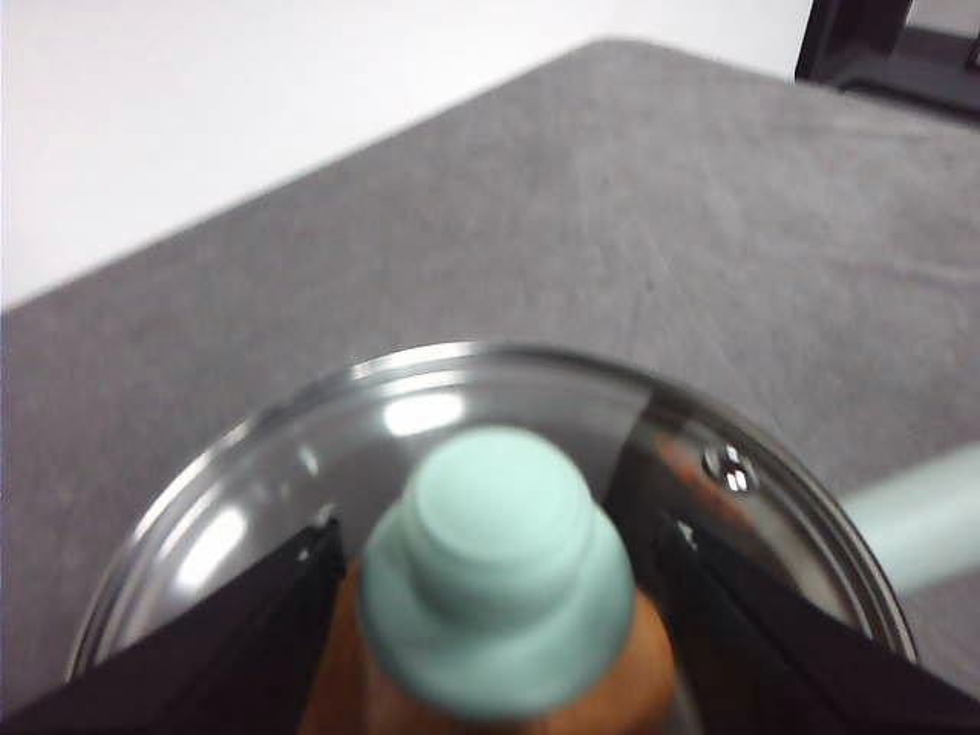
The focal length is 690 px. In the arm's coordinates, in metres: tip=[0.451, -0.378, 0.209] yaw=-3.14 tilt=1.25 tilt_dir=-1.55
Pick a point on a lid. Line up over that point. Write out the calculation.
Lid: at (654, 447)
Going straight down, the gripper lands at: (507, 535)
Offset right in the picture ≈ 0.038 m
Offset up in the picture ≈ 0.057 m
Picture right, in the arm's axes = (cos(yaw), sin(yaw)) = (cos(-3.14), sin(-3.14)) = (-1.000, -0.002)
Picture up, in the arm's axes = (-sin(yaw), cos(yaw)) = (0.002, -1.000)
Move = offset right * picture right + offset up * picture up = 0.038 * (-1.000, -0.002) + 0.057 * (0.002, -1.000) = (-0.038, -0.057) m
Goal = tip + move = (0.451, -0.378) + (-0.038, -0.057) = (0.413, -0.435) m
Distance to move = sqrt((-0.038)^2 + (-0.057)^2) = 0.069 m
Already lined up (within 0.02 m)? 0.069 >= 0.02, so no
